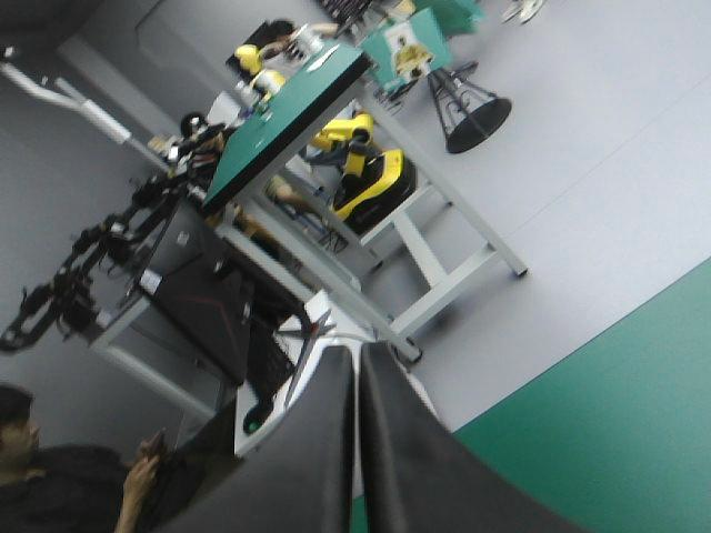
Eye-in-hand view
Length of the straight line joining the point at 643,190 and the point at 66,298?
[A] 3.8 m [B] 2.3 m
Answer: B
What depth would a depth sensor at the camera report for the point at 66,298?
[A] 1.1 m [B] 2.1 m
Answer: B
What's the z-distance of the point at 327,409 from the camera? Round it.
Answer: 0.1 m
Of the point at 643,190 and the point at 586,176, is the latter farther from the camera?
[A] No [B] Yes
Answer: B
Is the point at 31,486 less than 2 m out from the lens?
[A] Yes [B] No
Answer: A
